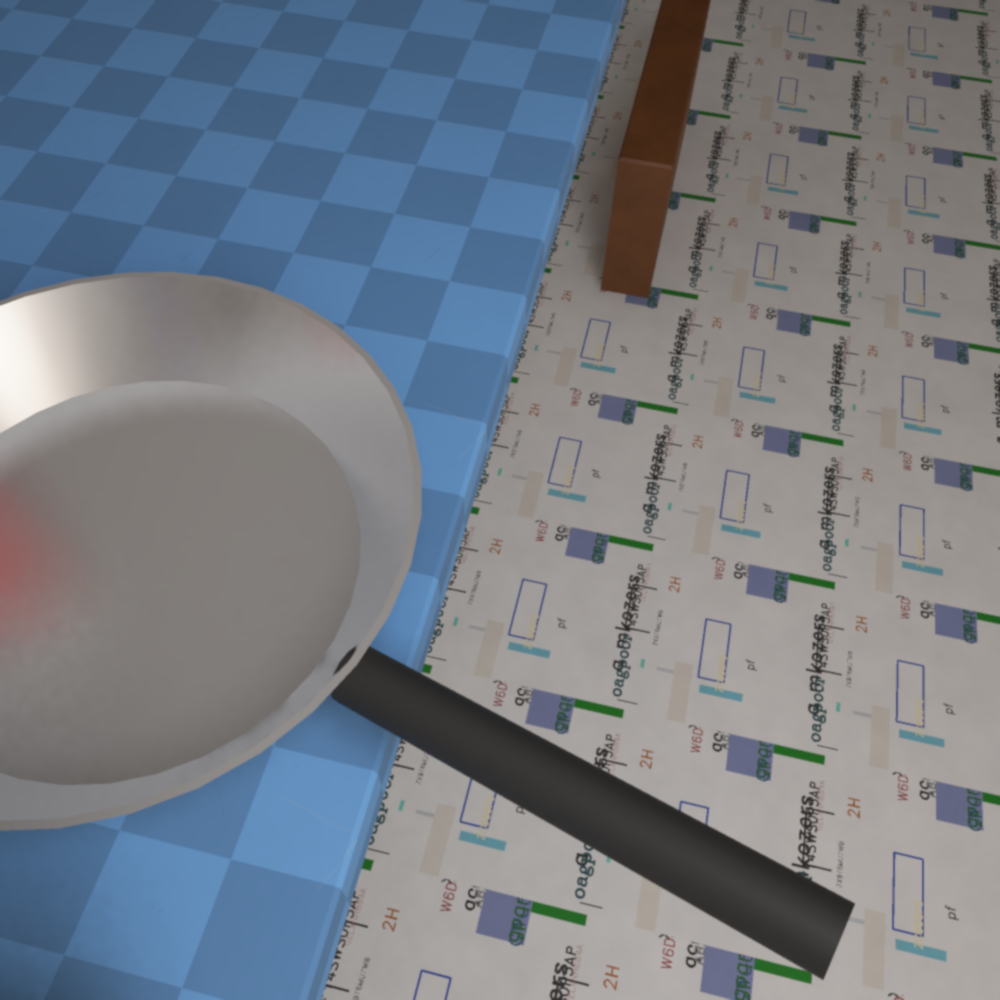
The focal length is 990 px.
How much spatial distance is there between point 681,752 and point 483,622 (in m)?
0.305

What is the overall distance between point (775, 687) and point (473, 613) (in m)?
0.406

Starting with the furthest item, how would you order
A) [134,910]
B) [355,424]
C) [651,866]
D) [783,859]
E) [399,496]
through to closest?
[783,859] → [355,424] → [399,496] → [134,910] → [651,866]

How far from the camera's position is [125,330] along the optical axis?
44.0cm

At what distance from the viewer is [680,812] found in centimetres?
29.0

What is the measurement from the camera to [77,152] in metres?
0.547

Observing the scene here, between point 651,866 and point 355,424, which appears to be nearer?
point 651,866

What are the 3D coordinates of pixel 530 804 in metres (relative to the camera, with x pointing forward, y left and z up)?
(0.300, -0.009, -0.092)

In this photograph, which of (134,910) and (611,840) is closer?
(611,840)

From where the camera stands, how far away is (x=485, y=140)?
1.830ft

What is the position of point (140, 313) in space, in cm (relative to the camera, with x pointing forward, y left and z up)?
(43.8, 15.9, 8.2)

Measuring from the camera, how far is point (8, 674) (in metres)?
0.372

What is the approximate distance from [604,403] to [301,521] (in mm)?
1168

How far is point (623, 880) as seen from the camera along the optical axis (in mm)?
1149

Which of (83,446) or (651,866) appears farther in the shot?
(83,446)

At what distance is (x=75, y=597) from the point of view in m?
0.390

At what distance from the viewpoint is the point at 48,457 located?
427 millimetres

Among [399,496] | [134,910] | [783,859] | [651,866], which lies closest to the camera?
[651,866]

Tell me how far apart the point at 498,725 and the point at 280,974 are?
0.109 metres

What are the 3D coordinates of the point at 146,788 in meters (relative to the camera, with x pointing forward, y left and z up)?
(0.326, 0.116, -0.095)

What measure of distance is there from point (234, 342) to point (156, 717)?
6.61 inches

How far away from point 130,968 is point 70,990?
19mm

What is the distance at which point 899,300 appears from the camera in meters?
1.675
